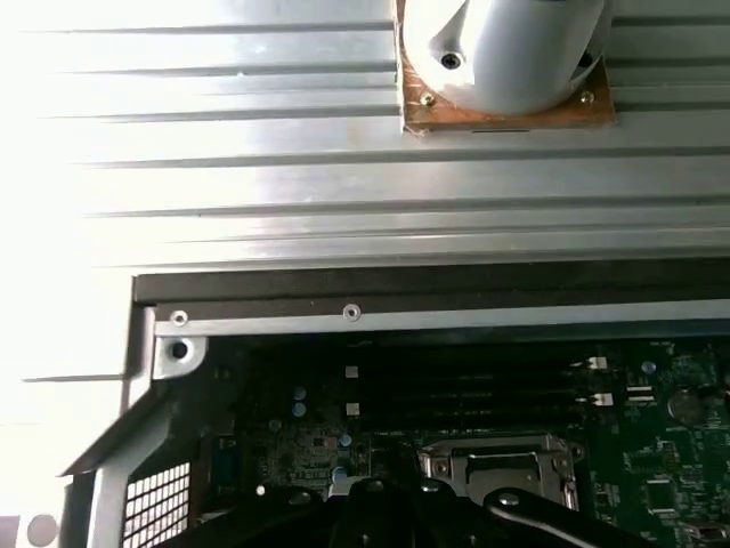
distance from camera to the cover @ (x=496, y=466)? Roughly is fine.
Answer:
Around 25cm.
distance from camera to pixel (x=560, y=303)? Roughly is fine.
Answer:
Around 13cm.
distance from camera to pixel (x=614, y=136)? Roughly is fine.
Answer:
Around 34cm.
distance from camera to pixel (x=195, y=138)? Roughly is fine.
Answer:
Around 34cm.
